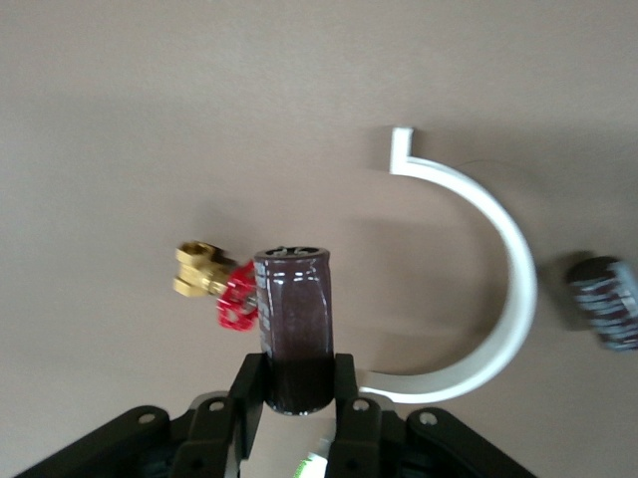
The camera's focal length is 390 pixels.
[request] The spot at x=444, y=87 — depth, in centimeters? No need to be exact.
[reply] 22 cm
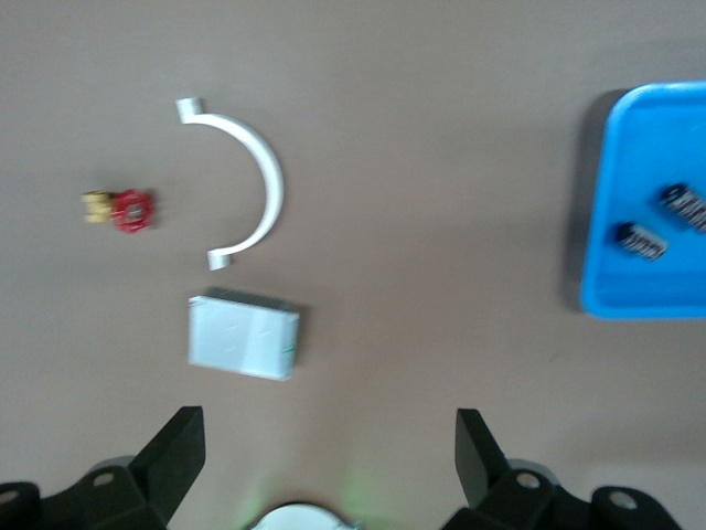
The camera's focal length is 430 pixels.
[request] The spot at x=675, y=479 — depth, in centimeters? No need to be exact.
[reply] 64 cm
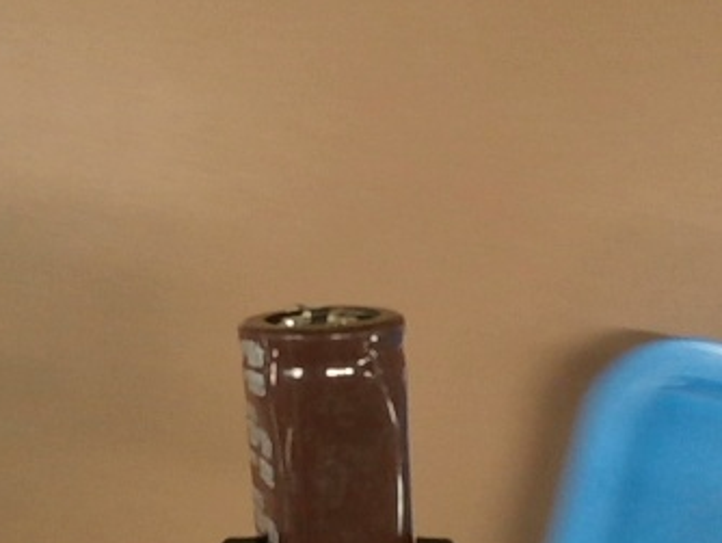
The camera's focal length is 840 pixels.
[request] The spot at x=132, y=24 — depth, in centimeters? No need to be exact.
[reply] 35 cm
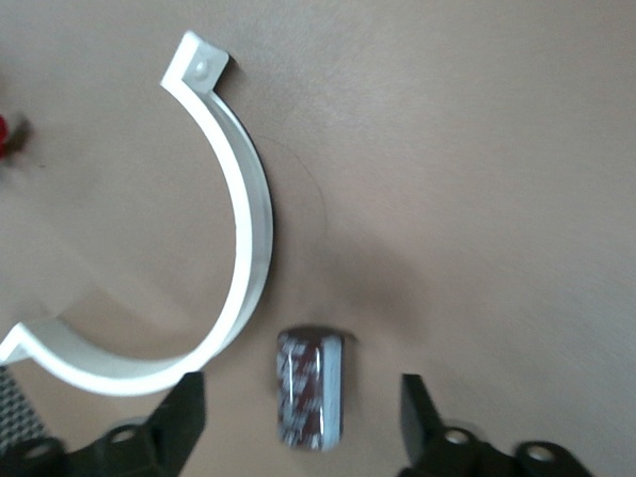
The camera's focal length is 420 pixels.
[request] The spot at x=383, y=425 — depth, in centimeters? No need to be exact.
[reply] 19 cm
